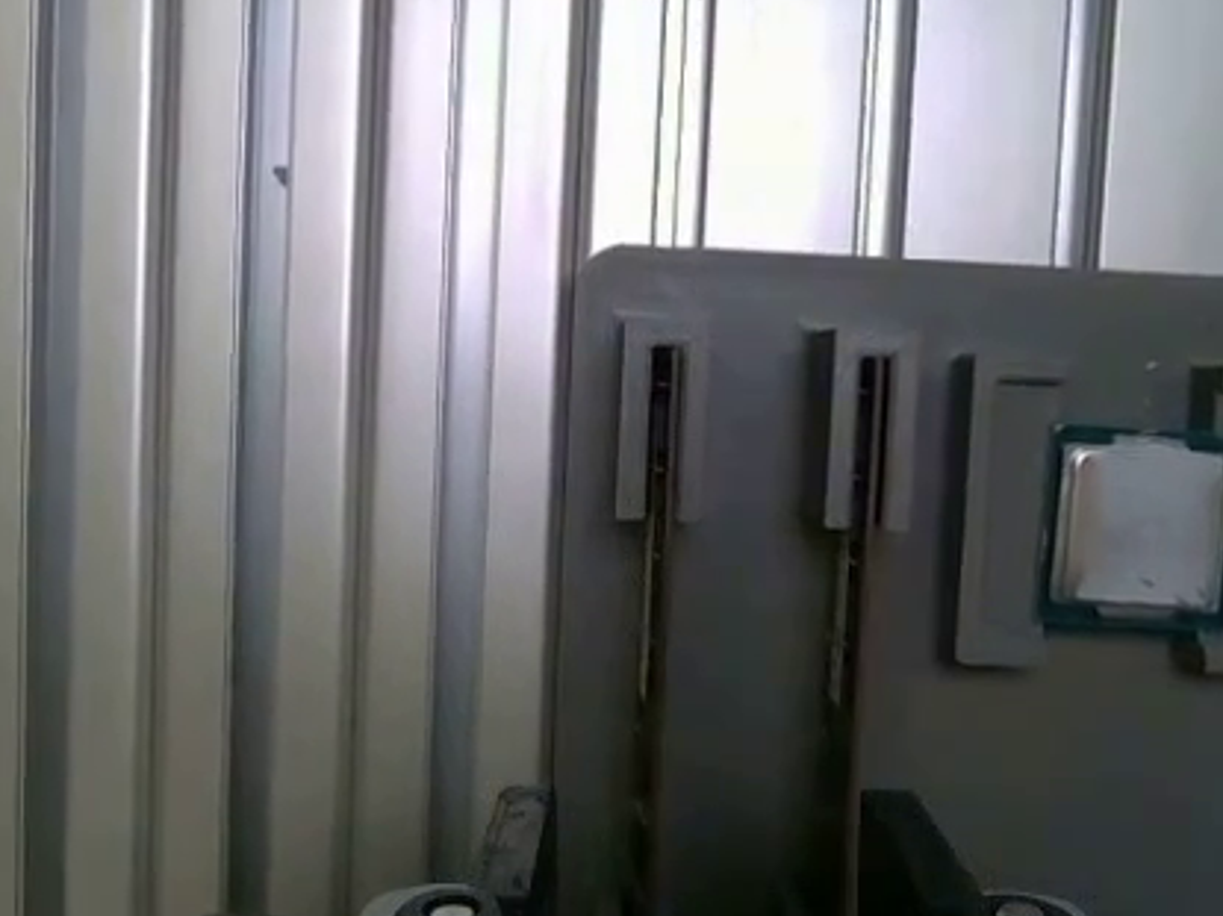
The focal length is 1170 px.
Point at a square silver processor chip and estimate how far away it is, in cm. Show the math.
Position in the image: (1144, 505)
Edge pixels: (1133, 613), (1150, 437)
Size in pixels = sqrt((1150 - 1133)^2 + (613 - 437)^2) = 177 px
Real size: about 3.2 cm
Distance from the camera = focal length * real size / size in pixels = 1170 * 3.2 / 177 = 21.2 cm
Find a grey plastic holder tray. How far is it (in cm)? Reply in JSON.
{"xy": [1165, 784], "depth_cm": 22.6}
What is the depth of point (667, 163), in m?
0.224
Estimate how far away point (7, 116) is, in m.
0.219
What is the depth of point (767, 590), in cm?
22.1
